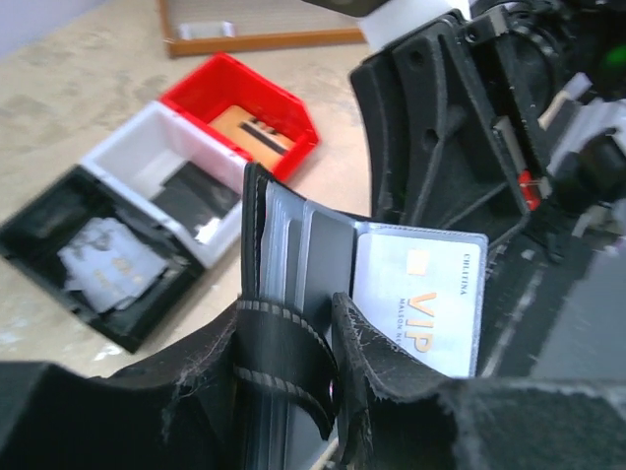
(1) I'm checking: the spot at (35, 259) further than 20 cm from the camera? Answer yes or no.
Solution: yes
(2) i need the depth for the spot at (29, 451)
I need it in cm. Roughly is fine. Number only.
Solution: 3
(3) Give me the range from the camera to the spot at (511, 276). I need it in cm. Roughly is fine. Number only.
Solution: 53
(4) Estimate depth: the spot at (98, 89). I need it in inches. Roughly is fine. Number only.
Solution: 22
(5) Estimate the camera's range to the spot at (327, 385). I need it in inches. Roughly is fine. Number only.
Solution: 4
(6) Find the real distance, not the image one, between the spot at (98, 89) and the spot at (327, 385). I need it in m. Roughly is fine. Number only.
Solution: 0.61
